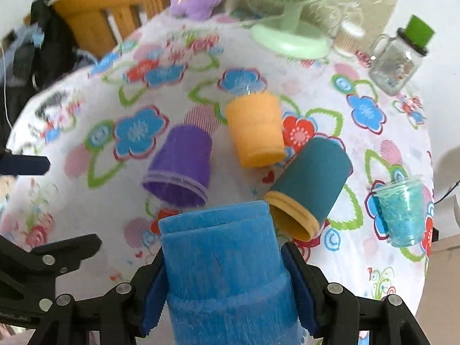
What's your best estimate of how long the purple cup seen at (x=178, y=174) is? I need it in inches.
3.5
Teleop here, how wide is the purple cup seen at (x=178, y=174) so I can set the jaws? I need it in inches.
2.3
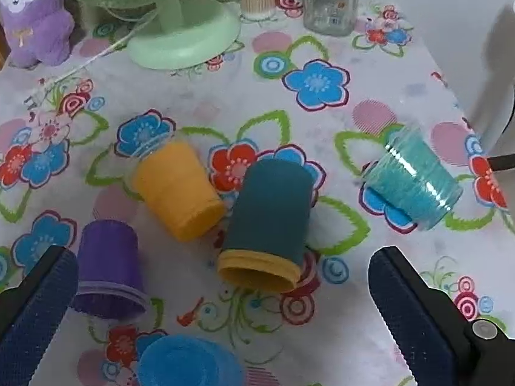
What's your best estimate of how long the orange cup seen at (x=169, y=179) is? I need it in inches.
3.4
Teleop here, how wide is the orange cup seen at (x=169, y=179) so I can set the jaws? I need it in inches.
2.4
